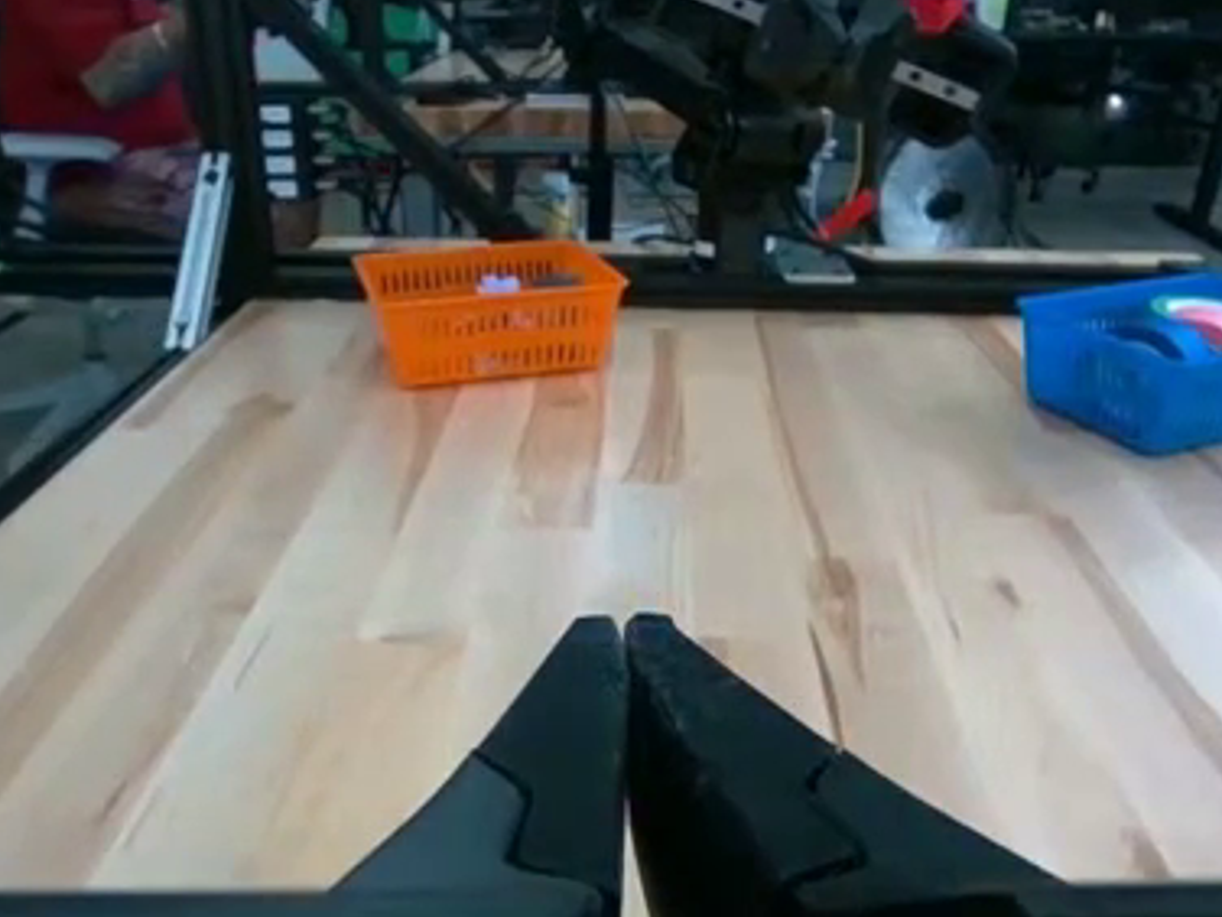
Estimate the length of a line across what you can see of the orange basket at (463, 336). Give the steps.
Actual span ≈ 14.2 cm
Edge pixels: (379, 321), (619, 302)
Apparent span = √((619 − 379)² + (321 − 302)²) = 241 px
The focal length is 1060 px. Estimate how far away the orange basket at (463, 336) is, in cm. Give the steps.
Distance from the camera = focal length × actual span / apparent span = 1060 × 14.2 / 241 = 62.5 cm
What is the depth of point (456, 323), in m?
0.614
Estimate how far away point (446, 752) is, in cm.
34.8
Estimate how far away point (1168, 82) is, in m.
3.563
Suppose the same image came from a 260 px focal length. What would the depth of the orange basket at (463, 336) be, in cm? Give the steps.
Distance from the camera = focal length × actual span / apparent span = 260 × 14.2 / 241 = 15.3 cm
